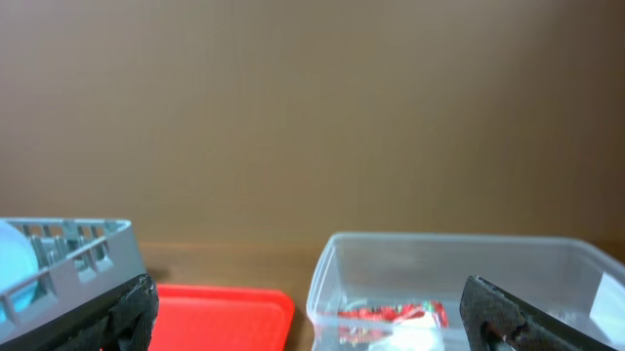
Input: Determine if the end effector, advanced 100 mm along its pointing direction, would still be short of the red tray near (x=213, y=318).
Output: Yes
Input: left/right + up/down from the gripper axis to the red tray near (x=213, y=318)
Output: Left: 13.7 cm, then down: 29.8 cm
